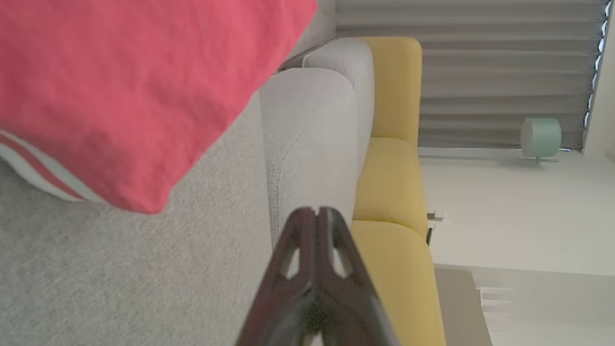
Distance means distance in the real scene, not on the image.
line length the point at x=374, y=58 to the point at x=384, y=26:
0.8 m
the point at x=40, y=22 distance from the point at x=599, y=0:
4.0 m
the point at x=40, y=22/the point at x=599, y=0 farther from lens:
the point at x=599, y=0
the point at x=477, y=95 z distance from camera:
3.5 m
